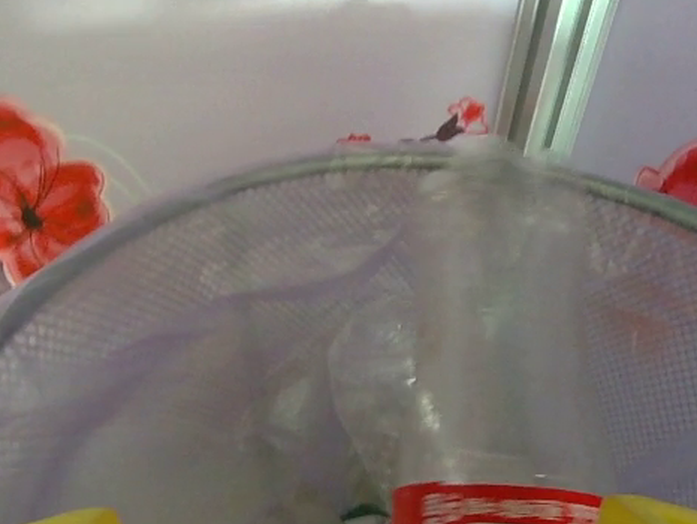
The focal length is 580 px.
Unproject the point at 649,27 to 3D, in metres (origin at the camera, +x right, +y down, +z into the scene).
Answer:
(0.144, -0.112, 0.284)

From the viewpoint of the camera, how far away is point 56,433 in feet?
0.55

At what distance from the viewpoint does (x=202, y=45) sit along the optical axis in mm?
280

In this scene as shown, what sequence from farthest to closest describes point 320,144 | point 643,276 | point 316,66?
point 320,144 → point 316,66 → point 643,276

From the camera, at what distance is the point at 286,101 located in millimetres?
308

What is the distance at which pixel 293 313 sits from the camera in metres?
0.24

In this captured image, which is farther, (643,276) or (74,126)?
(74,126)

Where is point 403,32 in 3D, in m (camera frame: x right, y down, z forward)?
(0.028, -0.118, 0.307)

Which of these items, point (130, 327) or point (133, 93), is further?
point (133, 93)

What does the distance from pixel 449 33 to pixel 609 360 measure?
0.620 ft

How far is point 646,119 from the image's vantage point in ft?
0.96

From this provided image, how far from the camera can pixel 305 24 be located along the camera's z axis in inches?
11.39

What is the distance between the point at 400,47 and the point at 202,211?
6.49 inches

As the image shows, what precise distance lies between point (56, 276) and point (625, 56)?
0.926 feet

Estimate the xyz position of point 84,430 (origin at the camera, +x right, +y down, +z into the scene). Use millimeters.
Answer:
(-84, 53, 180)

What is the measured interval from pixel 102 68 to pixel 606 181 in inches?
8.79

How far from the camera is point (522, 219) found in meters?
0.23

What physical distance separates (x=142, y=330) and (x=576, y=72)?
0.859ft

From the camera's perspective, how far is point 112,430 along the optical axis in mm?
194

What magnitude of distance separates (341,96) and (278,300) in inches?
5.33

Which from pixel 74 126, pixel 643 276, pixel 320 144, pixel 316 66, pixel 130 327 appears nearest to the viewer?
pixel 130 327

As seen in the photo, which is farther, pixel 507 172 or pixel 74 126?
pixel 74 126

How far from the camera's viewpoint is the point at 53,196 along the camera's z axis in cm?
29.6
